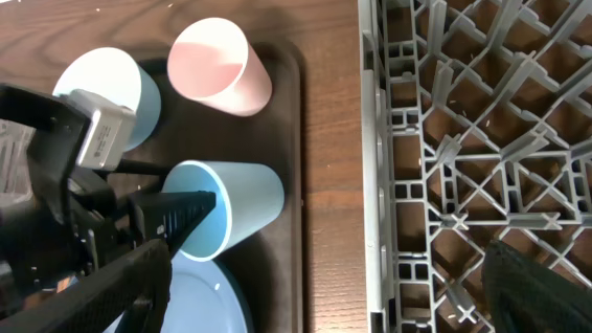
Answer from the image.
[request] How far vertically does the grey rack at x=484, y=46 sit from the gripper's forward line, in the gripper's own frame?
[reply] up: 2.4 cm
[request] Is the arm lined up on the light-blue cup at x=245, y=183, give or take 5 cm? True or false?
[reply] false
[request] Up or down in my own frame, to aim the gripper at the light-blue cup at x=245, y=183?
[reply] down
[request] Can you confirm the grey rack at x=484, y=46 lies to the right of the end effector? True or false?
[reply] true
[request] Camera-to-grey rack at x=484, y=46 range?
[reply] roughly 30.9 cm
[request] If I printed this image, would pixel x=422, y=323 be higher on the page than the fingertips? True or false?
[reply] false
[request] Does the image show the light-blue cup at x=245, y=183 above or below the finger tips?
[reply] above
